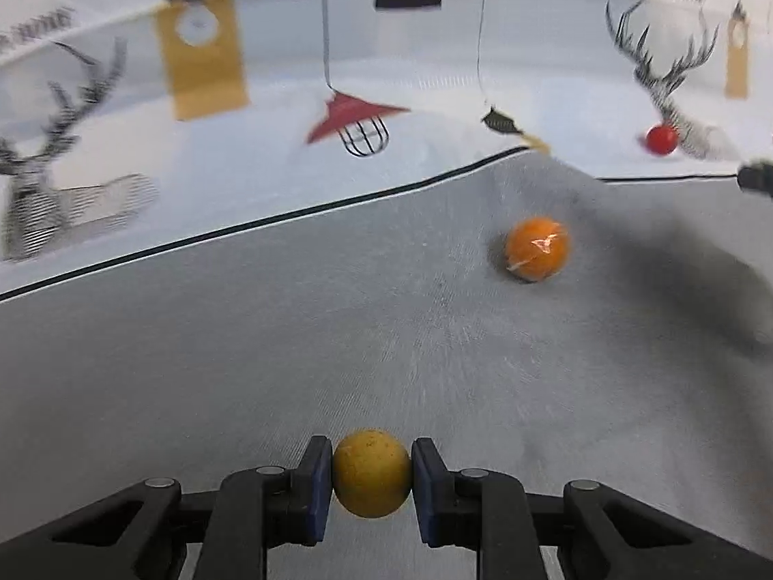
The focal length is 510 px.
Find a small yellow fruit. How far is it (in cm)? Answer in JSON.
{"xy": [372, 466], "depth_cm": 12.7}
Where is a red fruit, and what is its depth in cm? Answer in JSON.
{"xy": [663, 139], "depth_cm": 39.8}
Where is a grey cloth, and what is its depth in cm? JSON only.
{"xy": [682, 370], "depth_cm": 26.9}
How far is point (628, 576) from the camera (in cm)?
6.1
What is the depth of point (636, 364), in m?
0.27
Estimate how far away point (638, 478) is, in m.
0.23
